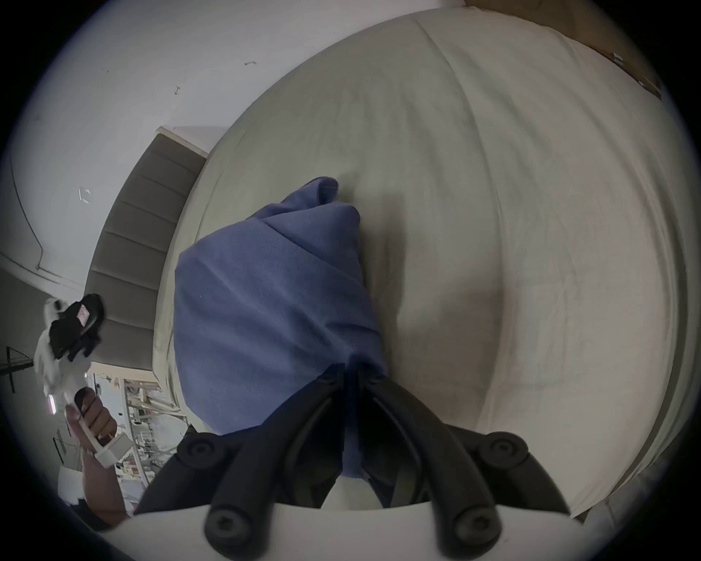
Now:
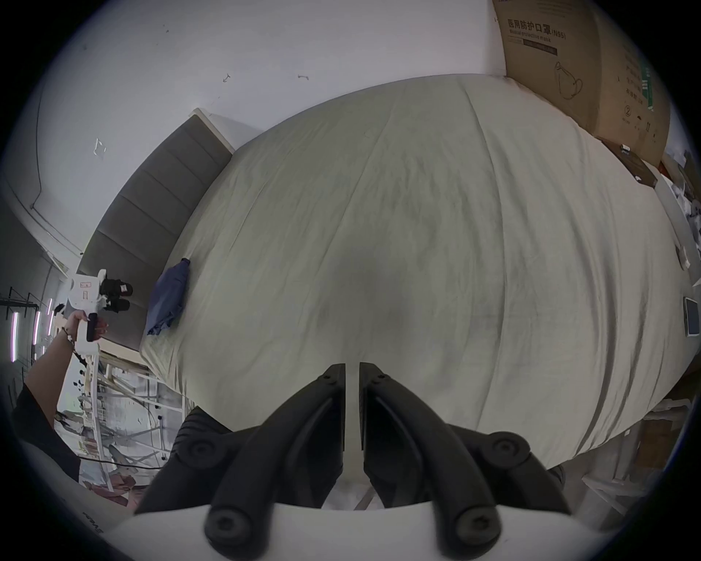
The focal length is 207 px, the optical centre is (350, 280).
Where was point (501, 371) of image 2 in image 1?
[494, 409]
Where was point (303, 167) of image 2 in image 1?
[245, 148]
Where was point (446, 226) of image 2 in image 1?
[378, 151]
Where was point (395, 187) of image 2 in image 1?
[318, 130]
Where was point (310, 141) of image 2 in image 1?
[256, 121]
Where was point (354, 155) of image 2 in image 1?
[287, 115]
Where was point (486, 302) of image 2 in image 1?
[458, 266]
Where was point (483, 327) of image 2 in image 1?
[454, 319]
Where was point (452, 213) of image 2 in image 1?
[387, 132]
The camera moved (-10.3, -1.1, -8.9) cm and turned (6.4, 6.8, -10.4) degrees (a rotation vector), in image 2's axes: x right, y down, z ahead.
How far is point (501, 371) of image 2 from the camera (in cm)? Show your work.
Same point in image 1: (494, 409)
Lens distortion: too large to triangulate
Depth by eye ~ 15.8 cm
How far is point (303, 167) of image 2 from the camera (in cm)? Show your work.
Same point in image 1: (245, 148)
Lens distortion: too large to triangulate
Depth by eye ~ 44.4 cm
